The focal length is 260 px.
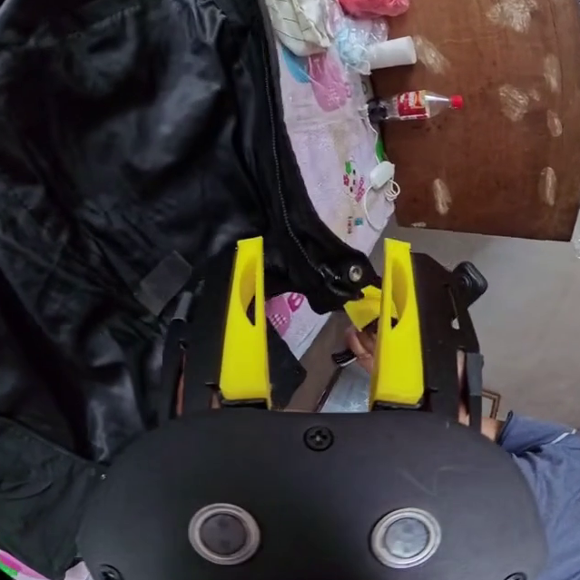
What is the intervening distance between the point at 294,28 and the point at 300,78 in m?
0.090

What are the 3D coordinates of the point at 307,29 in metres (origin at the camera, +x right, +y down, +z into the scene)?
(0.019, -0.409, 0.268)

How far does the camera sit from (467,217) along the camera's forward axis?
0.677 meters

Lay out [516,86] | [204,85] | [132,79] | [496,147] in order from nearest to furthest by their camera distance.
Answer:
[132,79] → [204,85] → [516,86] → [496,147]

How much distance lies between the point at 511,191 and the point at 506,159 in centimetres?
10.1

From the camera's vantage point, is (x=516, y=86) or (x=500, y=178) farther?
(x=500, y=178)

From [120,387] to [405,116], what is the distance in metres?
0.754

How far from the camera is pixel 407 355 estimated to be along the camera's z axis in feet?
0.236

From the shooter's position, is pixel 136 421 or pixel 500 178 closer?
pixel 136 421

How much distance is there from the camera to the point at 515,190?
1.694 feet

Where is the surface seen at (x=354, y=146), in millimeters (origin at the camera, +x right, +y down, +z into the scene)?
(148, -330, 518)

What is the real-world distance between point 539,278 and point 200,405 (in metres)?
1.830

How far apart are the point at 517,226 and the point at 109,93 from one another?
0.964 meters

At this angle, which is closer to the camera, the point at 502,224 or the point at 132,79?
the point at 132,79

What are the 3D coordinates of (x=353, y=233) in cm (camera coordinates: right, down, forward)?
(14.6, -12.8, 56.8)

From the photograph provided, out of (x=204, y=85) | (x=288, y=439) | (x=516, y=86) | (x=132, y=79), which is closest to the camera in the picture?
(x=288, y=439)

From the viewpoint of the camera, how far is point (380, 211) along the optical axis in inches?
26.95

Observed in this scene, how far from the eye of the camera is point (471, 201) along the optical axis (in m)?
0.632

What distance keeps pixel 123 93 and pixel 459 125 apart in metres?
0.749

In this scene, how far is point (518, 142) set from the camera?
1.376ft

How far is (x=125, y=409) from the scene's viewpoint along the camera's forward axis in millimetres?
190

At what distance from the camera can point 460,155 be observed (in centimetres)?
55.4

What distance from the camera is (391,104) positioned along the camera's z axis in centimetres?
50.7
